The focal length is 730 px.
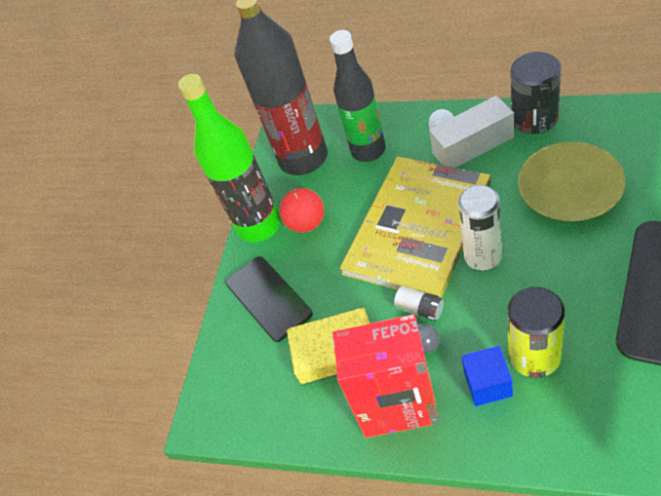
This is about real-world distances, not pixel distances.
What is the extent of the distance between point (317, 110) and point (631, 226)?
0.570 m

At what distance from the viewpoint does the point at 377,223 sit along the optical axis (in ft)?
3.645

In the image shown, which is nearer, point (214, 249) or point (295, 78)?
point (295, 78)

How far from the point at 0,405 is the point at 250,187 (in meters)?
1.494

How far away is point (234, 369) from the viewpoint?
1.035 meters

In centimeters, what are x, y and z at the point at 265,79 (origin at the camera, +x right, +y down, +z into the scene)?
(-9.3, -24.2, 105.8)

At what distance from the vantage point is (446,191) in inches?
44.04

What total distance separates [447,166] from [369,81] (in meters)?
0.181

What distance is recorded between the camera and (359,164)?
3.974 feet

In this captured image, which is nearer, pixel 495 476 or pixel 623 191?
pixel 495 476

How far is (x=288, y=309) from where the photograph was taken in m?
1.065

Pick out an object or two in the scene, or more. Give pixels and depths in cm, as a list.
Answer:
- battery (418,303): 99.7 cm
- book (412,228): 109.2 cm
- phone (268,298): 108.3 cm
- box (385,375): 80.1 cm

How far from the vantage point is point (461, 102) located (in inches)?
48.92

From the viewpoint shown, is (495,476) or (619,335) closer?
(495,476)

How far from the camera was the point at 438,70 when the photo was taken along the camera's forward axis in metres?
2.592

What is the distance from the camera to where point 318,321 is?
100.7 cm

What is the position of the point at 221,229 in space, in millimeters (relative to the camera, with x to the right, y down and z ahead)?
(-352, -60, 2378)

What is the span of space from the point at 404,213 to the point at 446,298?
0.516ft
